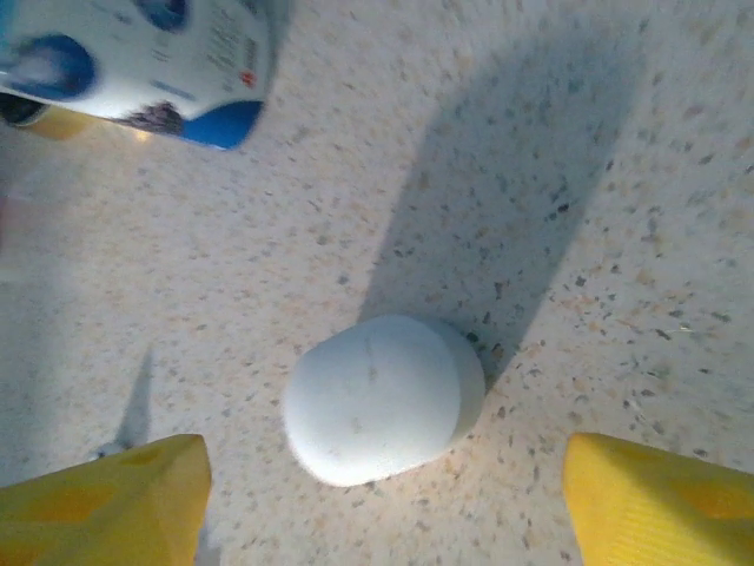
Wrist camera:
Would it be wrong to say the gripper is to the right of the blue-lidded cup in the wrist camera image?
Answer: no
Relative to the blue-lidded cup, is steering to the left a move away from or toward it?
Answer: toward
